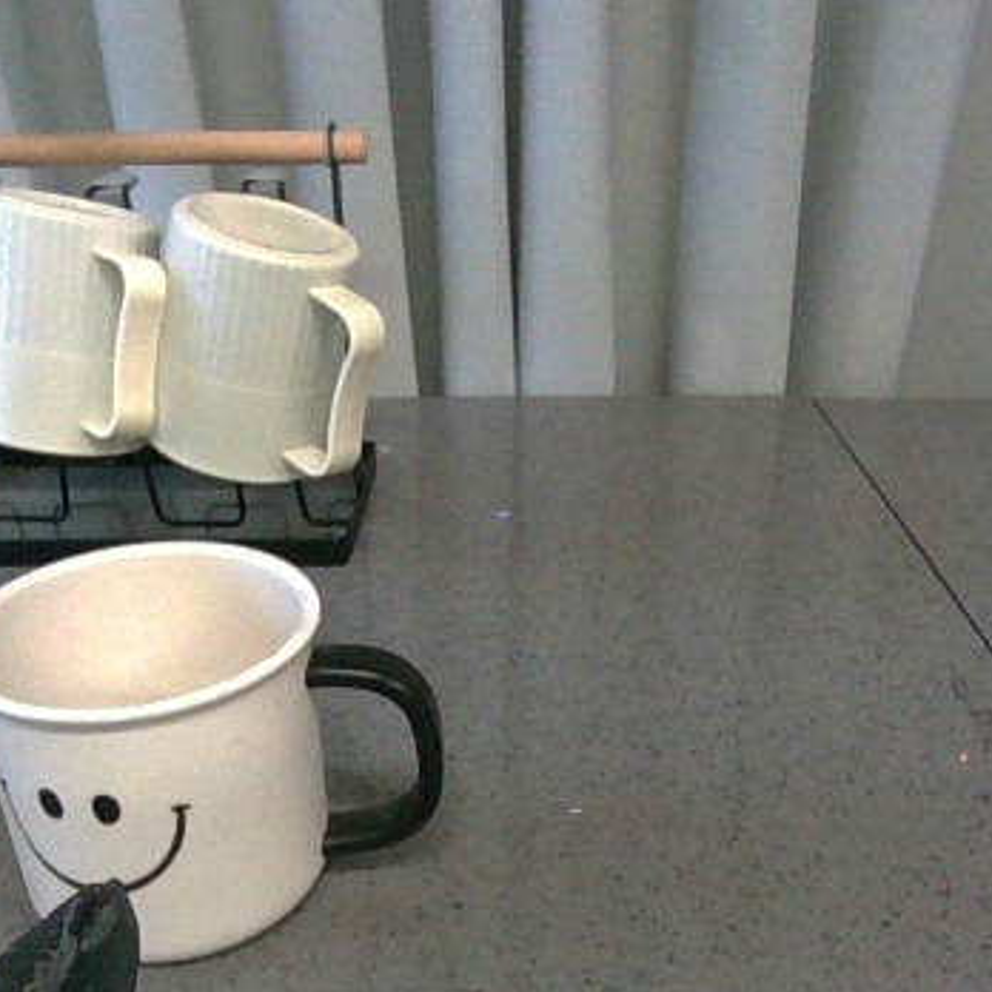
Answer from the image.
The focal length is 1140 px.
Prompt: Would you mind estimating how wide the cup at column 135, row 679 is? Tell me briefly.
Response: Maybe 11.0 centimetres.

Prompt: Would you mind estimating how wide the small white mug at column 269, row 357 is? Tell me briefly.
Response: Maybe 9.1 centimetres.

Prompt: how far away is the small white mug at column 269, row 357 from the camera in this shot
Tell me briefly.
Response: Looks like 45.6 centimetres.

